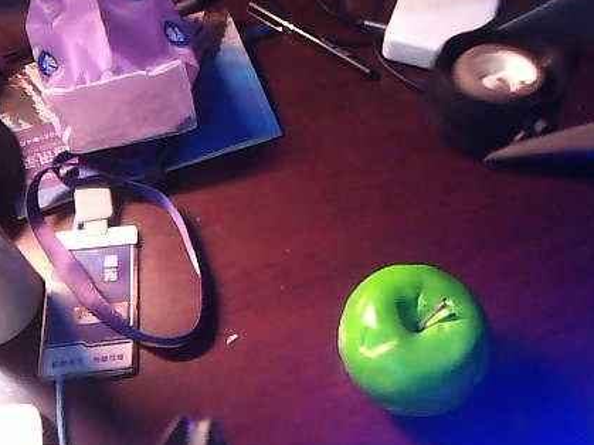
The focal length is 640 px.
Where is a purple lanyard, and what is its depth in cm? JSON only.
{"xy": [65, 166], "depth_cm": 48.0}
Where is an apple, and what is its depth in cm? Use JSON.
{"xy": [411, 329], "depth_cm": 33.7}
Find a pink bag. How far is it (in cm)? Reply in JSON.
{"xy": [109, 36], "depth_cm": 44.6}
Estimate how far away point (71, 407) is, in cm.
39.6
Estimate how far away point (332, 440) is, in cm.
37.3
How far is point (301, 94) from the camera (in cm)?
52.7
